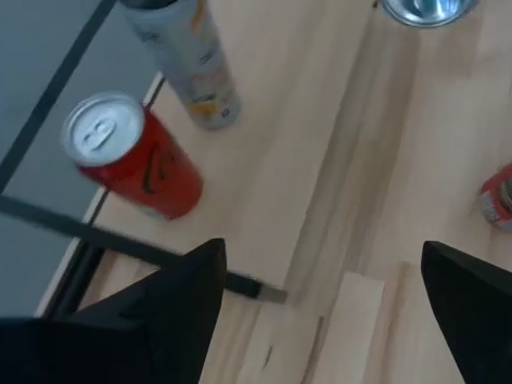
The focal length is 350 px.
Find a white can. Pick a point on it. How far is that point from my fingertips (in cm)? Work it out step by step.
Where the fingertips would meet: at (334, 260), depth ≈ 11.0 cm
White can: at (173, 23), depth ≈ 23.1 cm
Forward = object depth - fingertip depth = 23.1 - 11.0 = 12.1 cm
Right of the fingertips ≈ -9.5 cm
Down from the fingertips ≈ -13.5 cm
Distance = sqrt(forward^2 + right^2 + down^2) = sqrt(12.1^2 + (-9.5)^2 + (-13.5)^2) = 20.5 cm
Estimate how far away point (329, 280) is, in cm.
35.8
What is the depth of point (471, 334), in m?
0.085
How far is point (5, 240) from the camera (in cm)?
128.7
